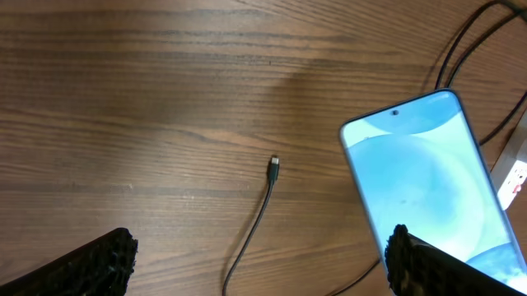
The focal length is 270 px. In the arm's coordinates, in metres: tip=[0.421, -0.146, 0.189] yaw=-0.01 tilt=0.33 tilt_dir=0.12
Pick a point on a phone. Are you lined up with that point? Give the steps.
Phone: pixel (426, 191)
Going straight down, the gripper lands at: (200, 107)
Offset right in the image ≈ 0.120 m
Offset up in the image ≈ -0.023 m
Image right, in the arm's axes = (cos(yaw), sin(yaw)) = (cos(-0.01), sin(-0.01)) = (1.000, -0.010)
Image up, in the arm's axes = (-sin(yaw), cos(yaw)) = (0.010, 1.000)
Move = offset right × image right + offset up × image up = 0.120 × (1.000, -0.010) + (-0.023) × (0.010, 1.000) = (0.120, -0.024) m
Target = tip + move = (0.421, -0.146) + (0.120, -0.024) = (0.541, -0.170) m
Distance to move = √(0.120² + (-0.024)²) = 0.122 m
Lined up (within 0.02 m)? 0.122 ≥ 0.02, so no
